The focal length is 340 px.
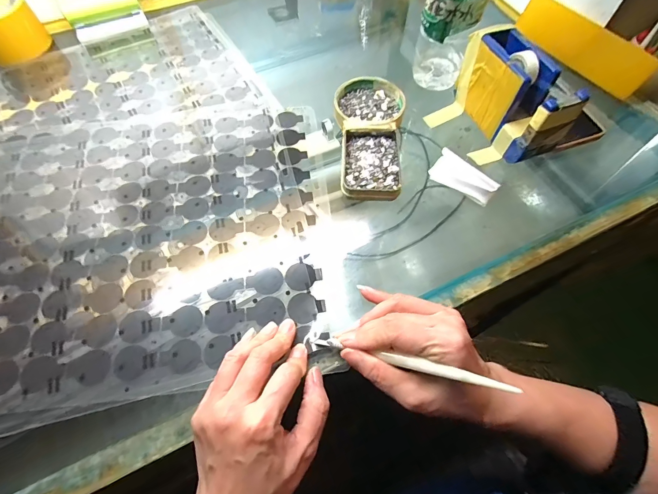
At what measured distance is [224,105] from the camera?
0.431m

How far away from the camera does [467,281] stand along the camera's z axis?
32.4 centimetres

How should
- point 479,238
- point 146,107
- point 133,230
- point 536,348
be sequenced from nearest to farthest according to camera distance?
1. point 133,230
2. point 146,107
3. point 479,238
4. point 536,348

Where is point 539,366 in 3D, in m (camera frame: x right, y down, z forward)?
(0.642, 0.365, 1.043)

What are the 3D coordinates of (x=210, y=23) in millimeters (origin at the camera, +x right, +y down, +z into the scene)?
(-180, -338, 518)

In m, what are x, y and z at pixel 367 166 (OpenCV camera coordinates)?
(0.041, -0.086, 0.367)

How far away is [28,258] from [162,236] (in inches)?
4.94

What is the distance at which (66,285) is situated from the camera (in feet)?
1.026

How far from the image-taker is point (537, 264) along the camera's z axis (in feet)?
1.078

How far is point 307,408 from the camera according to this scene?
0.801 ft

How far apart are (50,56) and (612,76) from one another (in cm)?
76.7

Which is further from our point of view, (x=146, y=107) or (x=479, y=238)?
(x=479, y=238)

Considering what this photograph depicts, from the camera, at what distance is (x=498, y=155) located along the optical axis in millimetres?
388

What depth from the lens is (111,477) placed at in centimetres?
25.1

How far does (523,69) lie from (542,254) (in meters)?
0.187

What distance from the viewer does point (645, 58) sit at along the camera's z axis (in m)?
0.415

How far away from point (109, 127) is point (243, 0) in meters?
0.365

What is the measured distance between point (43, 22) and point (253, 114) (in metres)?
0.363

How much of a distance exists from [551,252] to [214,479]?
0.348 meters

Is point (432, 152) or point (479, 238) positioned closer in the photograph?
point (432, 152)

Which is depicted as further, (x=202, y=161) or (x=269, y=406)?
(x=202, y=161)

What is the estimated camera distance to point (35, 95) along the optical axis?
1.447ft

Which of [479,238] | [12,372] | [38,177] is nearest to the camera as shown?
[12,372]
